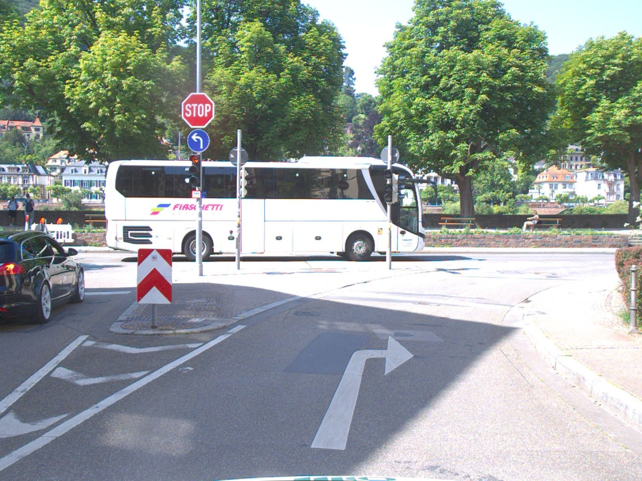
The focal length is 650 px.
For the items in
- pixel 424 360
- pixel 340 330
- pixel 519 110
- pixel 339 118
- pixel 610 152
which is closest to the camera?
pixel 424 360

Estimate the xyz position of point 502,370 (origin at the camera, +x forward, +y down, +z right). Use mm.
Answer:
(7388, 1401, 2063)

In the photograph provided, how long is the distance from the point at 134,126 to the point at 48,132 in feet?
15.8

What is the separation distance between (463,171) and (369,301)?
100 ft

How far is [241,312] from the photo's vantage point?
11.2 metres

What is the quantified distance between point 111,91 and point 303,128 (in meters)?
10.1

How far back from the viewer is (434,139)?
3971 cm

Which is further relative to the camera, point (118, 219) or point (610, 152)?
point (610, 152)

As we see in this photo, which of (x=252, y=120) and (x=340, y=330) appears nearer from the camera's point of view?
(x=340, y=330)

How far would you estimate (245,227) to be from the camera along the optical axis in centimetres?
2385

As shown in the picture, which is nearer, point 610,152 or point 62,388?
point 62,388

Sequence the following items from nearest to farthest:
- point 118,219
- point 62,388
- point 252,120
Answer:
point 62,388 < point 118,219 < point 252,120

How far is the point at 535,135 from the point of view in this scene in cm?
4032

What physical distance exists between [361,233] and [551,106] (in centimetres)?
2356

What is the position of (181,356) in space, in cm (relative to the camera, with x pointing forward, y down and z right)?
(770, 132, -166)

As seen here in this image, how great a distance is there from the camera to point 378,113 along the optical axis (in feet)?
150

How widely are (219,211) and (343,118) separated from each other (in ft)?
53.6

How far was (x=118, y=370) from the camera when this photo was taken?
6.92m

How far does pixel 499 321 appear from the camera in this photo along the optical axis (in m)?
11.4

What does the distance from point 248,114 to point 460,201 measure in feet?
51.5

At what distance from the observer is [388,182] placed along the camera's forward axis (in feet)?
68.1

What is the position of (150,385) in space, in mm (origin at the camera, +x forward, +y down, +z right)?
(6409, 1371, -1694)

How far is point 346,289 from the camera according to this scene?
15.8m
